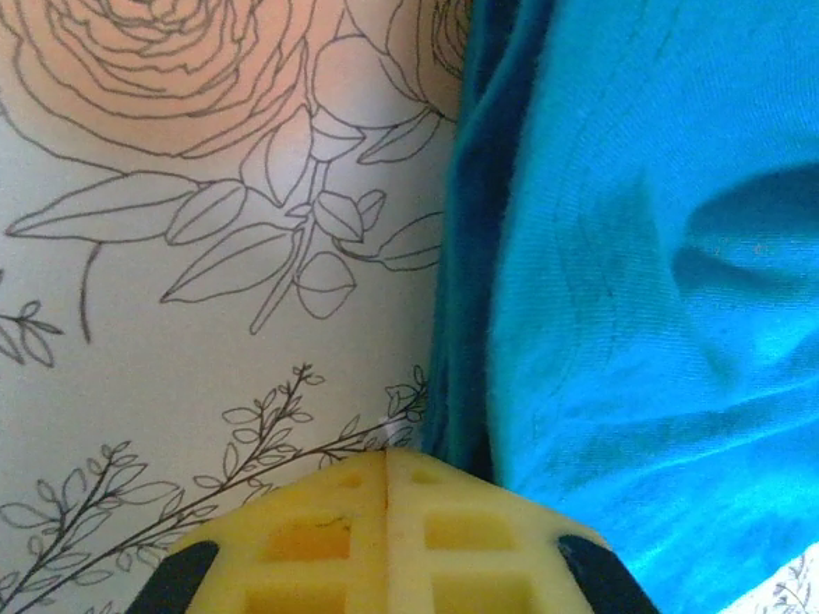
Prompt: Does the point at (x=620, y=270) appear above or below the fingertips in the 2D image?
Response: The point at (x=620, y=270) appears above the fingertips in the 2D image.

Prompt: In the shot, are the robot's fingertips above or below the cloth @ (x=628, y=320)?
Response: The robot's fingertips appear below the cloth @ (x=628, y=320) in the shot.

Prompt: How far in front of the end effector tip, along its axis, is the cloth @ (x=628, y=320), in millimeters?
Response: Roughly 7 mm.

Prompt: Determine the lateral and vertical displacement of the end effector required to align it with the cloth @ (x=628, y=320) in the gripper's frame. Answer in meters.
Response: Go 0.039 m to the right and 0.027 m up.

